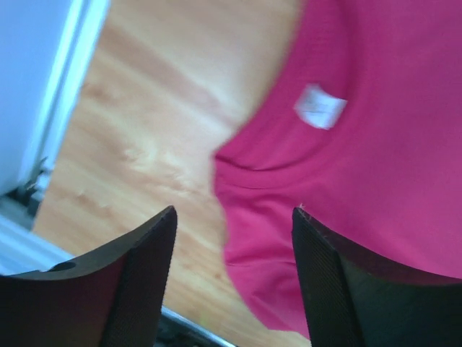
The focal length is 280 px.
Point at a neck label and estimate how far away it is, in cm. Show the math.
Position in the image: (320, 106)
Opposite edges: (299, 97), (337, 118)
Size in the image = √((337 − 299)² + (118 − 97)²) = 43 px
Real size ≈ 3.7 cm
Depth = focal length × real size / size in the image = 280 × 3.7 / 43 = 24.1 cm
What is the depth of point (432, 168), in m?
0.25
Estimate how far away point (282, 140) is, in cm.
25.4
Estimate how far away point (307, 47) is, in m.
0.22
